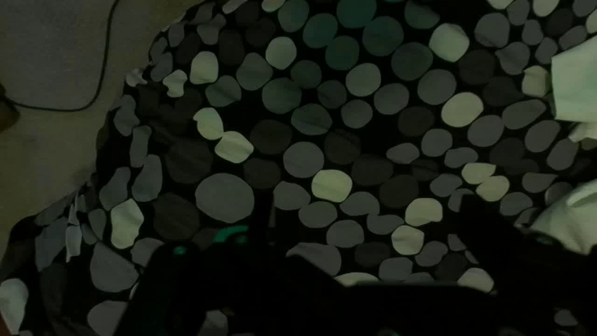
Query: So which is further, the dotted worktop at [354, 186] or point [8, 120]?
Result: Point [8, 120] is farther.
Query: Depth of point [109, 40] from the viewer?
Result: That's 115.4 centimeters.
Query: what is distance of point [429, 28] to the camera
Result: It's roughly 40.6 centimeters from the lens.
Query: i need the depth for point [94, 314]
Result: Roughly 59.3 centimeters.
